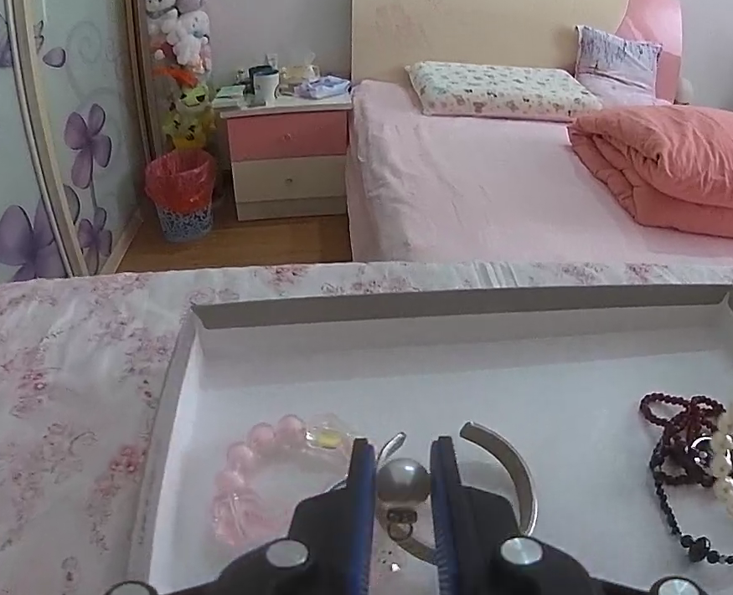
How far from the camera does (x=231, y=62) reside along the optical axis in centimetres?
190.1

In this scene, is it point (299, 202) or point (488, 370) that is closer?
point (488, 370)

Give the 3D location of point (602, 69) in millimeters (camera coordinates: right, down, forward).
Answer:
(946, -957, 1804)

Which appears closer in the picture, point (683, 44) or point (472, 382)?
point (472, 382)

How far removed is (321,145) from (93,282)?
1.564m

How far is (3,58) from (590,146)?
63.28 inches

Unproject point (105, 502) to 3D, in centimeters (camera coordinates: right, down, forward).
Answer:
(-11.5, 8.6, 19.0)

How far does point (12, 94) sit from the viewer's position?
40.11 inches

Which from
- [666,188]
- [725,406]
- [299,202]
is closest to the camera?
[725,406]

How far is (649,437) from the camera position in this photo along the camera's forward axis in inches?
8.47

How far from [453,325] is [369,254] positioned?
37.93 inches

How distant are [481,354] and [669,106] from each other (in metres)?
1.314

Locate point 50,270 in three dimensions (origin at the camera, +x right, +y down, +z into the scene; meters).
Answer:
(-0.911, -0.090, 1.281)

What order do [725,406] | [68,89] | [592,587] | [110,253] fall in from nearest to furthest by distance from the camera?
[592,587] → [725,406] → [68,89] → [110,253]

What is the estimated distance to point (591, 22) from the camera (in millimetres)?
1806

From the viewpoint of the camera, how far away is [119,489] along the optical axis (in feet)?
0.644

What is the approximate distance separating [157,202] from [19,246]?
0.674 metres

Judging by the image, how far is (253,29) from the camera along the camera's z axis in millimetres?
1836

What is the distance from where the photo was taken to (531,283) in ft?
1.073

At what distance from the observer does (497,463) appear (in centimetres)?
20.8

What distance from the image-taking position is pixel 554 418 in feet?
0.746

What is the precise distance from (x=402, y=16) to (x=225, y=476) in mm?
1992

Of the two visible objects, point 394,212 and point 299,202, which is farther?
point 299,202
